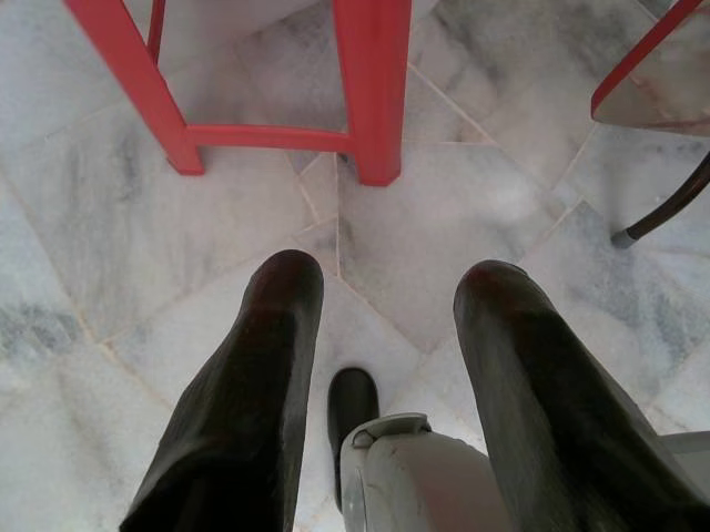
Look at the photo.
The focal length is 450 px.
How far away from the viewer does the surface at <175, 356> sit (cm)? Just the number.
63.5
What's the range from the camera to the surface at <504, 164> (cm)? Just the number.
68.2
Is the surface at <386, 96> nearer the camera than the surface at <118, 249> is? True or false?
True
Tell me how far it is between the surface at <118, 249> and the surface at <175, 356>. (Unit: cm) Just the number.
17.6
what is distance of the surface at <514, 131> to the camera
(Unit: cm) Just the number.
69.0
Checking: how far is the surface at <317, 73> from my camera right now (cm)? Just the number.
68.6
